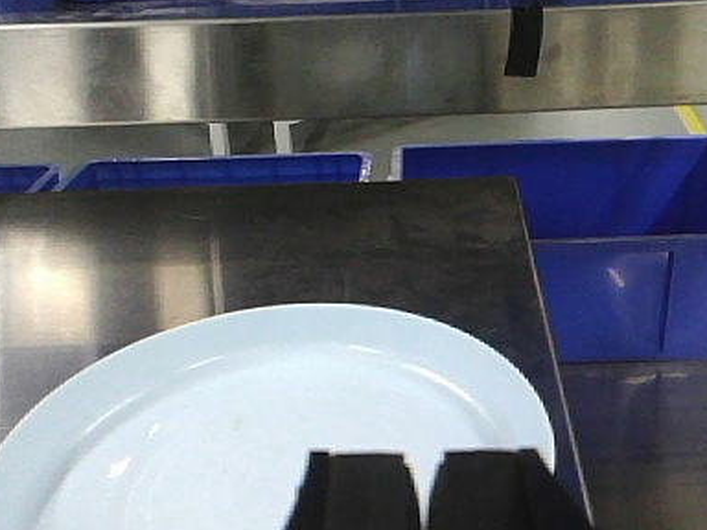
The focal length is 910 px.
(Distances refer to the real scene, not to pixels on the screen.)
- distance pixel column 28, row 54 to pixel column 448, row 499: 0.473 m.
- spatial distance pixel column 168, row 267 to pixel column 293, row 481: 0.206 m.
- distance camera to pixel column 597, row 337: 1.055 m.
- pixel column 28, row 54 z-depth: 0.513 m.
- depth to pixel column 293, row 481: 0.326 m.
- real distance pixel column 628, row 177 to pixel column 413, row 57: 0.743 m.
